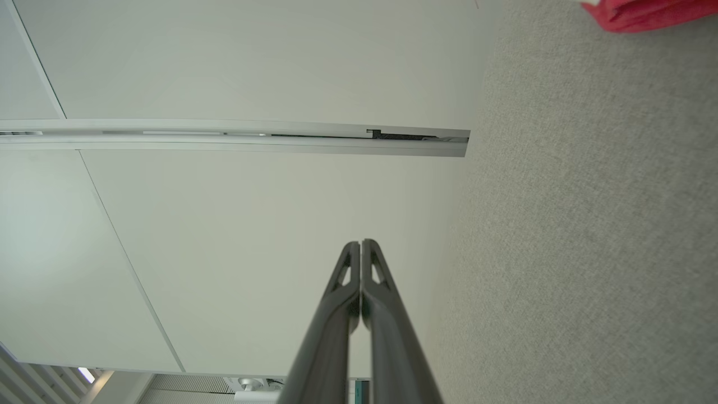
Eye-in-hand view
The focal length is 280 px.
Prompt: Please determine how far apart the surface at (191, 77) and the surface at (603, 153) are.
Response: 73cm

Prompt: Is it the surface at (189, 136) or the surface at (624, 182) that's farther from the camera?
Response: the surface at (189, 136)

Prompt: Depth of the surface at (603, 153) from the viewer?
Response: 15cm

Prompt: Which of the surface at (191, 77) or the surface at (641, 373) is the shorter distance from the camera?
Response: the surface at (641, 373)

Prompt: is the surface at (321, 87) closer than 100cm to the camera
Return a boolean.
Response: true

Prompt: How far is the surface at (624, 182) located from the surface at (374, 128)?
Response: 56cm

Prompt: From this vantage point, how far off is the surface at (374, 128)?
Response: 65cm

